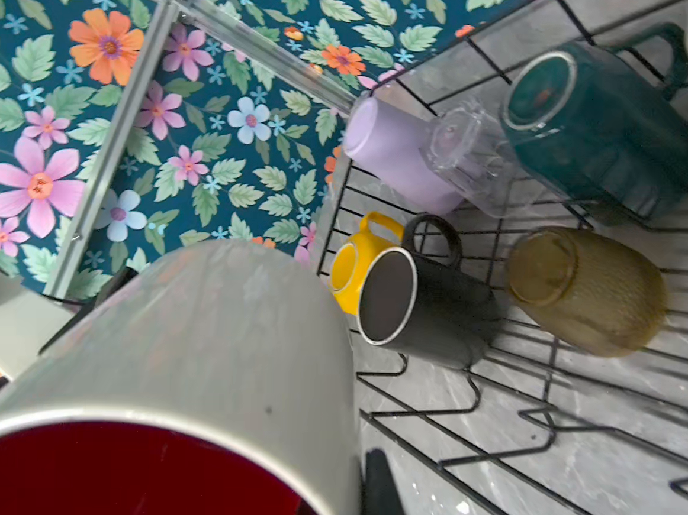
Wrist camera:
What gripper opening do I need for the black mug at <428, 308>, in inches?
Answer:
4.7 inches
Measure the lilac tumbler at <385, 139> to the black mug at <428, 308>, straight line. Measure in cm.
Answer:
16.5 centimetres
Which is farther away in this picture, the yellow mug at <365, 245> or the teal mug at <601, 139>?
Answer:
the yellow mug
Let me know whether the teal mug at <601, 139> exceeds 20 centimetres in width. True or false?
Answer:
false
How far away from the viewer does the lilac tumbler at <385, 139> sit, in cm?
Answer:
38.7 centimetres
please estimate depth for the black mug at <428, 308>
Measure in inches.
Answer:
12.0 inches
